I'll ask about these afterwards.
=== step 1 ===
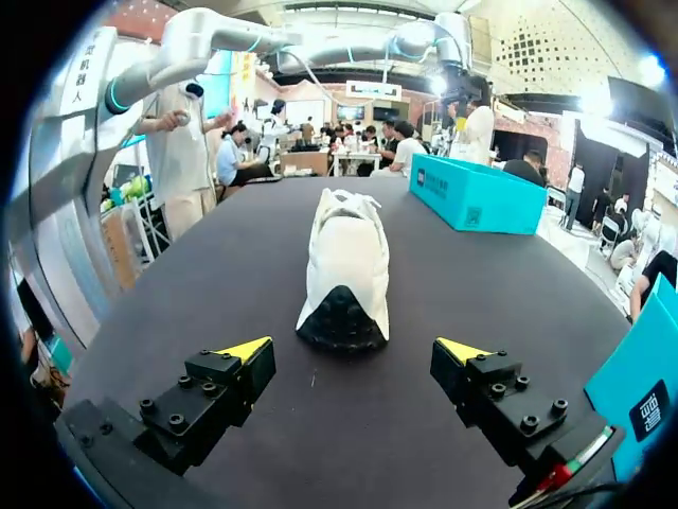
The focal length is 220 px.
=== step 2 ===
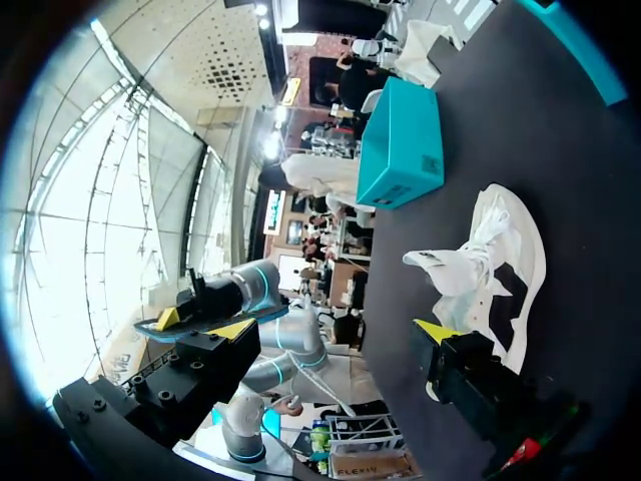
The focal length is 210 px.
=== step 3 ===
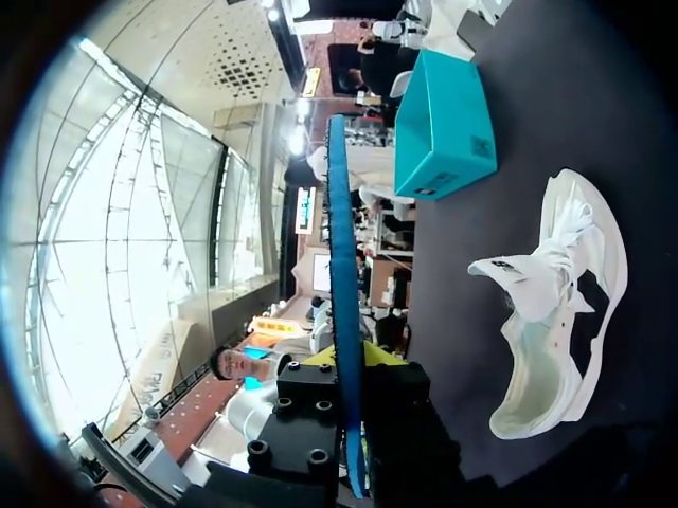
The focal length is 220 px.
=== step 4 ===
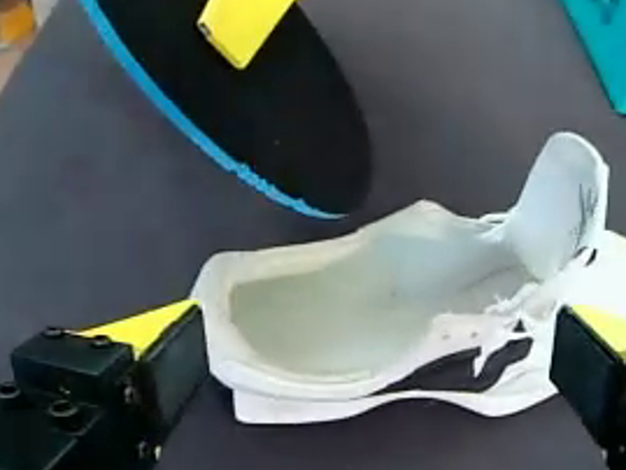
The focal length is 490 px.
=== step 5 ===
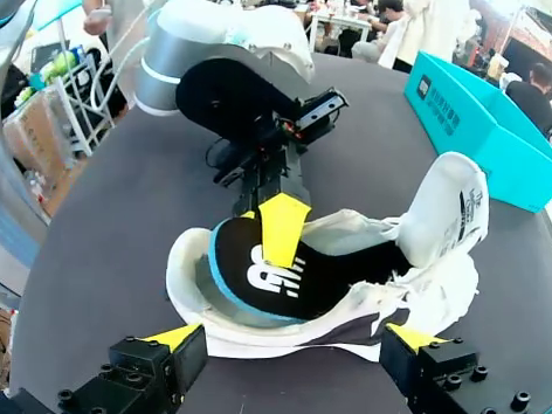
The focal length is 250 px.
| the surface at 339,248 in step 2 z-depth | 2.792 m |
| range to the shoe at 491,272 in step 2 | 0.177 m |
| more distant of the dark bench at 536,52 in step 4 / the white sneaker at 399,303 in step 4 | the dark bench |
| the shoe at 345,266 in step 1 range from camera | 0.162 m |
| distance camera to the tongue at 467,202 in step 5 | 0.098 m |
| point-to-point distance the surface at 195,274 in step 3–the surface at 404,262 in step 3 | 4.648 m |
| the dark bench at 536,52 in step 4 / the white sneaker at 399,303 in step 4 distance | 0.339 m |
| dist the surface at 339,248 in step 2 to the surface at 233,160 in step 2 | 4.564 m |
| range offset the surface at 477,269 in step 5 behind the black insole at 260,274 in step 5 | 0.111 m |
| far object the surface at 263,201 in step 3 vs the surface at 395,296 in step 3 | the surface at 263,201 in step 3 |
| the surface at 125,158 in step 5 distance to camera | 0.349 m |
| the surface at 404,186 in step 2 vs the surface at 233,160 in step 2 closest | the surface at 404,186 in step 2 |
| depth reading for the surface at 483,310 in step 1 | 0.249 m |
